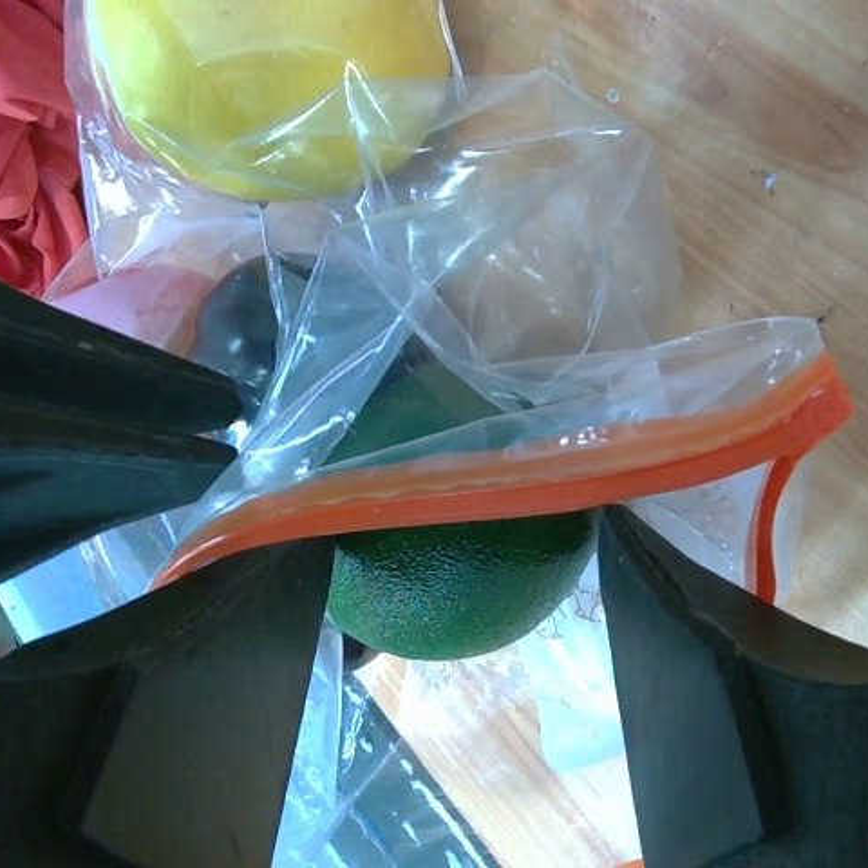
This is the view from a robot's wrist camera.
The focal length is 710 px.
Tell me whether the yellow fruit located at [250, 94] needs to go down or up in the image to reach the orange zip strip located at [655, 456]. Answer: down
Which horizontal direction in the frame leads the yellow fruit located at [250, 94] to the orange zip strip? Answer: right
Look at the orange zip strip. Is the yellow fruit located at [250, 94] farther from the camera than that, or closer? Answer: farther
